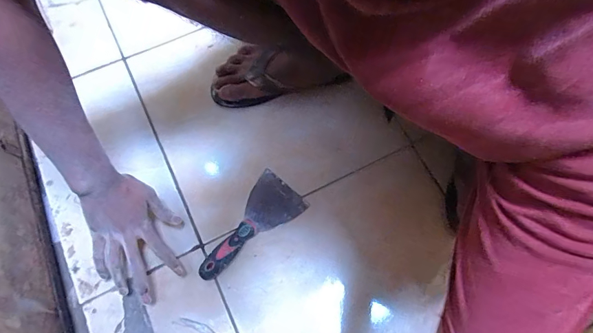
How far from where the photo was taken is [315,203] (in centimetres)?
65.2

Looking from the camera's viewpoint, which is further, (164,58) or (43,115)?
(164,58)

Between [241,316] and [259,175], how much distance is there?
0.740ft

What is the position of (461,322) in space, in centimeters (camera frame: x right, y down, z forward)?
(10.5, 9.9, 24.6)

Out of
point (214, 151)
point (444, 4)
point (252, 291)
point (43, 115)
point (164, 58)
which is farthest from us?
point (164, 58)

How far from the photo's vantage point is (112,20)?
2.647 ft

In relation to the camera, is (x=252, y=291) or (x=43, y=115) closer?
(x=43, y=115)

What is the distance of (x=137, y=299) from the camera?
0.594 m

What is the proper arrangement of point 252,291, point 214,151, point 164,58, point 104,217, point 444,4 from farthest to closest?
point 164,58
point 214,151
point 252,291
point 104,217
point 444,4

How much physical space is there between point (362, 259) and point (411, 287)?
0.084 metres

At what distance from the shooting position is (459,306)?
24.9cm

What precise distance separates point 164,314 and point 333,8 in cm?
51.7

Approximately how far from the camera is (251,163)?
66.8 centimetres

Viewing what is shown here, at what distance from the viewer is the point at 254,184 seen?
656 millimetres

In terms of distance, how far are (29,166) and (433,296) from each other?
2.265 ft

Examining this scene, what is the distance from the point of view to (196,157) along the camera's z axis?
67.8cm

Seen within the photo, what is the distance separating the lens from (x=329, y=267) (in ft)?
2.025

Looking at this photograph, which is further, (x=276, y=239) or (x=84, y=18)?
(x=84, y=18)

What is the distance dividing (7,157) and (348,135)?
54.9cm

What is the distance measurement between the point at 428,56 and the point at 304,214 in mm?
431

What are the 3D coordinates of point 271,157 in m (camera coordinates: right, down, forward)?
(-0.043, -0.016, 0.669)

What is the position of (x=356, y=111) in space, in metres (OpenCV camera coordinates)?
(0.105, -0.096, 0.682)

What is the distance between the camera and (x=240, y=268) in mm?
616
